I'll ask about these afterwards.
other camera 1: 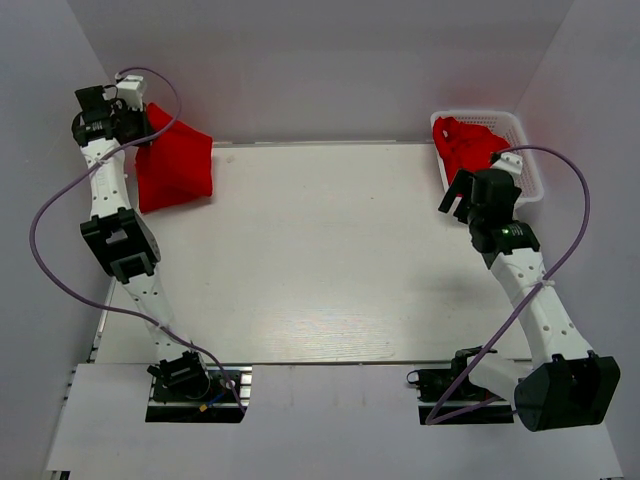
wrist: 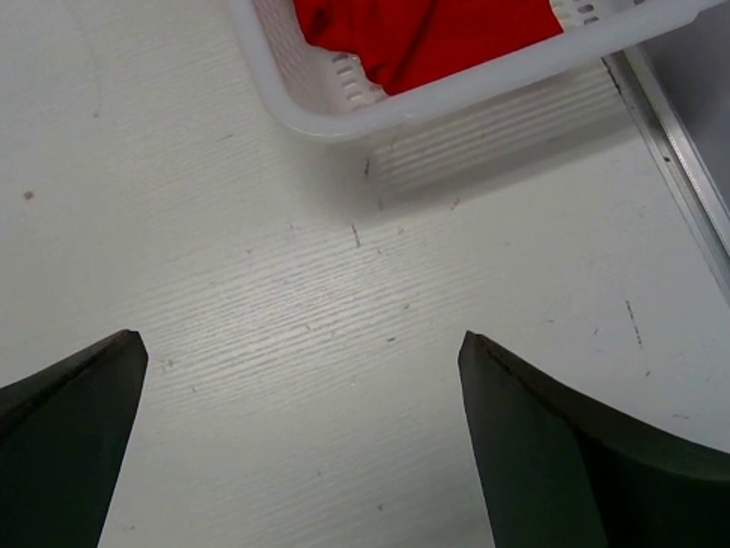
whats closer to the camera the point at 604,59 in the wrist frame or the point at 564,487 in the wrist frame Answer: the point at 564,487 in the wrist frame
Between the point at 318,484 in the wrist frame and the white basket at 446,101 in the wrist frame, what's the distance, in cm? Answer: 22.7 cm
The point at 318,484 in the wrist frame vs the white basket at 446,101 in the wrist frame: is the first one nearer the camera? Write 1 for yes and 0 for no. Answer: 0
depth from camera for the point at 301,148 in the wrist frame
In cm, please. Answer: 38.6 cm
